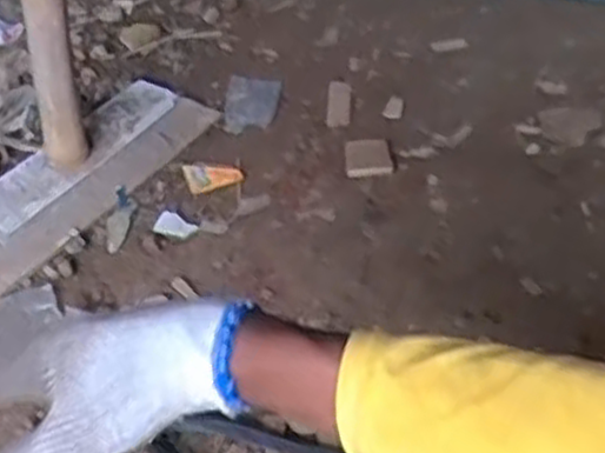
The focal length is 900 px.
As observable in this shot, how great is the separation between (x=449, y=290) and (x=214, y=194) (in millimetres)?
397

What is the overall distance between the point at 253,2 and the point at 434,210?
0.81 meters

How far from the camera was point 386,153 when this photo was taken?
1390 mm

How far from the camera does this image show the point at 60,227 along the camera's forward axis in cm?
128.7

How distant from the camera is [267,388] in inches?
15.96

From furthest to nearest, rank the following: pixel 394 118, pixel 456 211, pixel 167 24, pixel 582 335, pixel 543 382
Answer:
pixel 167 24
pixel 394 118
pixel 456 211
pixel 582 335
pixel 543 382

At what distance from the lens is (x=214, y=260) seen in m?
1.25

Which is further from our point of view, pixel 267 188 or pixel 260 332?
pixel 267 188

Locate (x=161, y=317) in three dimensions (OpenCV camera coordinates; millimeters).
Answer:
(-66, 42, 418)

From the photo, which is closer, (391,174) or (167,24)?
(391,174)

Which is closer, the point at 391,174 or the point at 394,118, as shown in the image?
the point at 391,174

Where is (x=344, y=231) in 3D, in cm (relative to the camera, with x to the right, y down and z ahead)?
(5.8, 0.7, 125.2)

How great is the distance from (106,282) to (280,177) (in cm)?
32.4

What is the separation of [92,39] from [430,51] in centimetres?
65.8

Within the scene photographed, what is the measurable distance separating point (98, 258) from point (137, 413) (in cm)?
86.9

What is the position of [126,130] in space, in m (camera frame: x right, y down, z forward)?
(-0.290, -0.159, 1.475)

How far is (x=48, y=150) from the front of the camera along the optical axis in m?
1.38

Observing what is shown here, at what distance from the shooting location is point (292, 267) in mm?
1233

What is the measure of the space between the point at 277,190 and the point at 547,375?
994 millimetres

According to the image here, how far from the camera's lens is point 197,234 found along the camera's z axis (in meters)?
1.28

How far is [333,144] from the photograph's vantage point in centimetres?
146.2

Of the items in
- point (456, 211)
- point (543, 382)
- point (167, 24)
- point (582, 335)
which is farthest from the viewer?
point (167, 24)

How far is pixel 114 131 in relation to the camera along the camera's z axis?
1.47 metres
